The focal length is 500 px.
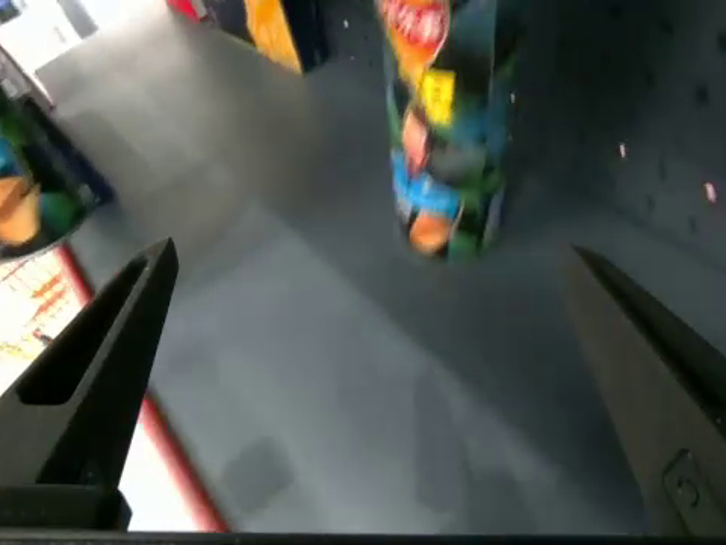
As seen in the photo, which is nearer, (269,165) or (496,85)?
(496,85)

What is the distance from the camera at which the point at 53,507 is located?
5.9cm

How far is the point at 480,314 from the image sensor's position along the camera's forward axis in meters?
0.30

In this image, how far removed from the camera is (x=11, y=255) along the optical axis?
0.25m

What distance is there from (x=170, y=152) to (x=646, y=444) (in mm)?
442

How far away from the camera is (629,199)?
0.32m

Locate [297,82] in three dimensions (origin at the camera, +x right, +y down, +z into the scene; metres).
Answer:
(-0.064, -0.182, 0.470)

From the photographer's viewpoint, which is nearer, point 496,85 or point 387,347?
point 496,85

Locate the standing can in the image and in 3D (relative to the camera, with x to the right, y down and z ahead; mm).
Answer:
(449, 137), at (41, -65, 238)

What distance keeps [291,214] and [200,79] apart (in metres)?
0.23

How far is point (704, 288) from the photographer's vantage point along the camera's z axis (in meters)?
0.29

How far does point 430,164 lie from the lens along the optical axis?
25.6 cm

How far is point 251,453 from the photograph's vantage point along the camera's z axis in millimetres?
280

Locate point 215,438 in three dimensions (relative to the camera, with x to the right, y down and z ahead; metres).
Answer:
(-0.088, 0.098, 0.288)

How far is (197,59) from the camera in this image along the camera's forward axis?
1.737 ft

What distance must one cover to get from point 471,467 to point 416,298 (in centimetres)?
10.5

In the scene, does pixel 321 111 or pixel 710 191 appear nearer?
pixel 710 191

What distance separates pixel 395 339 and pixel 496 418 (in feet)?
0.24
